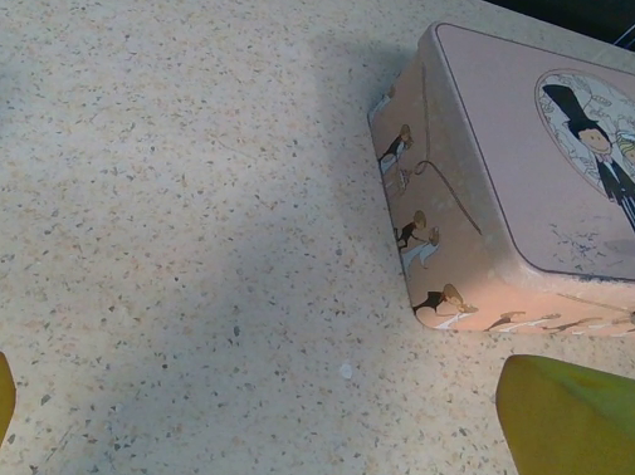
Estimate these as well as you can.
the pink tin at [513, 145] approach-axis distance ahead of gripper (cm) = 18.9
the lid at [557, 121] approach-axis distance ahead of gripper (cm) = 22.1
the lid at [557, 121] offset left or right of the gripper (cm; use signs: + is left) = -18.4
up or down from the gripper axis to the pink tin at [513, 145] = down
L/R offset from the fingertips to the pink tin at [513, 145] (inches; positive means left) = -5.6
